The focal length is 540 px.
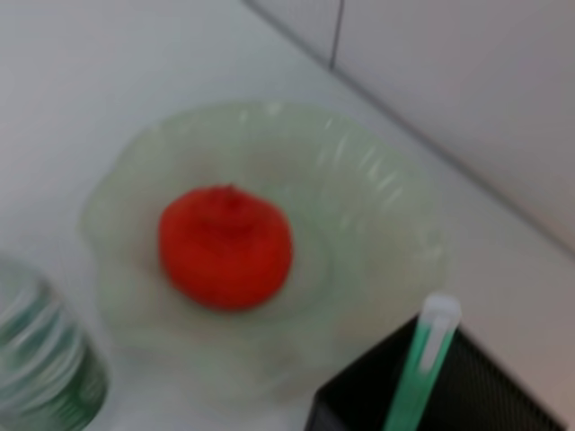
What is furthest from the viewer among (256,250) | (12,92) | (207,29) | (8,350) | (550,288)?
(207,29)

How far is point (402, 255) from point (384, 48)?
0.176 meters

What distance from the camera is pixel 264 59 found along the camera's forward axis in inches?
20.07

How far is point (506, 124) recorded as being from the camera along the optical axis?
0.388 metres

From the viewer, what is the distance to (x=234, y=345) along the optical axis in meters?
0.339

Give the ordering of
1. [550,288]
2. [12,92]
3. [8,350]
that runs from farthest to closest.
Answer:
[12,92] > [550,288] > [8,350]

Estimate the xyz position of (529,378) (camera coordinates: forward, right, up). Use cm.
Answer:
(34.1, 14.6, -10.1)

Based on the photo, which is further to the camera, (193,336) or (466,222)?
(466,222)

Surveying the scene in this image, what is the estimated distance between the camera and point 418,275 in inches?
14.86

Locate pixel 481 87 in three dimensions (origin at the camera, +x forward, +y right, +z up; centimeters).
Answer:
(38.8, 13.3, 9.2)

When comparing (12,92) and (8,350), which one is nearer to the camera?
(8,350)

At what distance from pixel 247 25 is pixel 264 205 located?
0.277 metres

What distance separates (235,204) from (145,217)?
0.073m

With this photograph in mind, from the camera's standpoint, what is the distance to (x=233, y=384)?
32.4cm

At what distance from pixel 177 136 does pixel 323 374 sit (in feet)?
0.605

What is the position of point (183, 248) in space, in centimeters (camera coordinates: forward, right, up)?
(32.3, -6.5, -1.9)

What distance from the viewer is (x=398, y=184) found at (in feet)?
1.337

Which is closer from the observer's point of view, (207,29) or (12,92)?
(12,92)

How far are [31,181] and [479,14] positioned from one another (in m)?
0.333

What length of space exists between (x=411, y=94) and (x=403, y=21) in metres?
0.059

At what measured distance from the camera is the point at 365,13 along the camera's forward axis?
0.443 meters

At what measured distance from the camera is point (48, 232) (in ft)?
1.240

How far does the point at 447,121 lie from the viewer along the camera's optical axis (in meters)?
0.431
